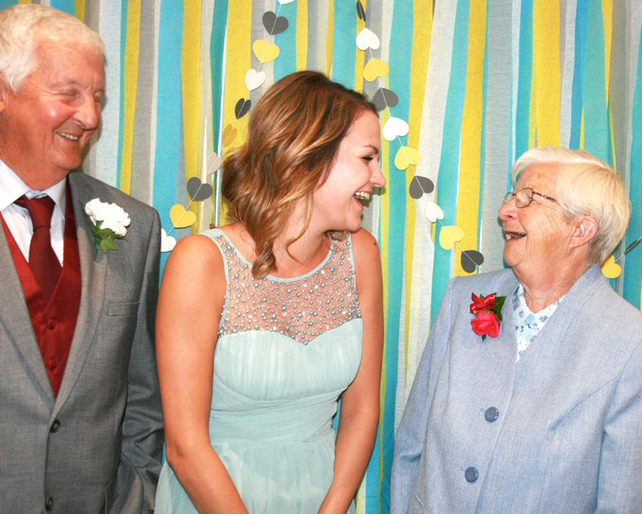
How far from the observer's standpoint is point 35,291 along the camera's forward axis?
1570 millimetres

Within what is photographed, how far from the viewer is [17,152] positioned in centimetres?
162

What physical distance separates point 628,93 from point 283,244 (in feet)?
4.77

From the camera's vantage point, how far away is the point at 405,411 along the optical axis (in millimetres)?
2072

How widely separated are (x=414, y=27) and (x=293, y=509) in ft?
5.84

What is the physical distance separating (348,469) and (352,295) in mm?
569

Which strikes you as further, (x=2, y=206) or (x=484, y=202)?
(x=484, y=202)

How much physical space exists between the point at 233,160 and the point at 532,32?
125 centimetres

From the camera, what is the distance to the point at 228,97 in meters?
2.25

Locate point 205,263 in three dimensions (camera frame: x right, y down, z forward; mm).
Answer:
(-348, 19, 1746)

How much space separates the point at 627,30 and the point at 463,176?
82 centimetres

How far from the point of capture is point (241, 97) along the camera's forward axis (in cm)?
225

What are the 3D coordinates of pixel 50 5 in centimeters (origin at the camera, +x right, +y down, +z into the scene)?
(-106, -98, 227)

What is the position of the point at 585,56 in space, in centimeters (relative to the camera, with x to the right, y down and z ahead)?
(101, -76, 221)

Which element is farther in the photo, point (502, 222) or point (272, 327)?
point (502, 222)

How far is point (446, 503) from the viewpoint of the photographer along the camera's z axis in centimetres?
179

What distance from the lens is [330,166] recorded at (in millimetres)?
1830

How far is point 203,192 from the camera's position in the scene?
227 cm

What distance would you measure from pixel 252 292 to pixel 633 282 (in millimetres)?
1476

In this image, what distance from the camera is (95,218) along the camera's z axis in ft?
5.65

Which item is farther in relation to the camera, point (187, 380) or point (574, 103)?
point (574, 103)
